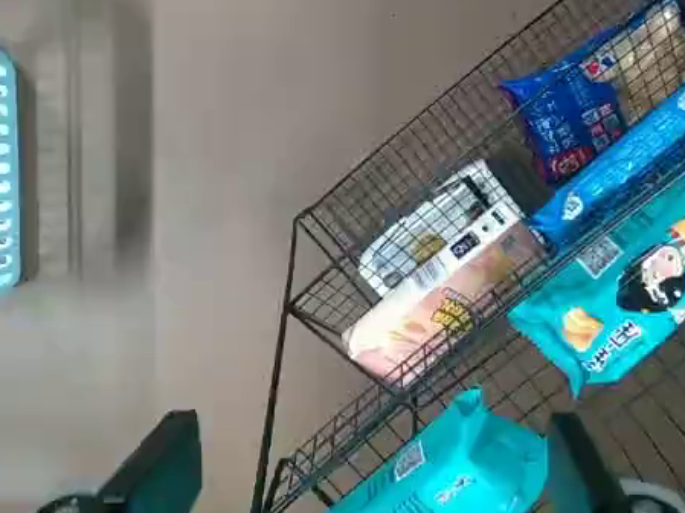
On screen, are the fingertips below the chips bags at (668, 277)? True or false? true
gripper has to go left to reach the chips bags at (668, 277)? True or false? false
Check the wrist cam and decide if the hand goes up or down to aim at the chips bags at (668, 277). up
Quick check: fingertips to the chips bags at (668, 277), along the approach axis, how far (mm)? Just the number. 68
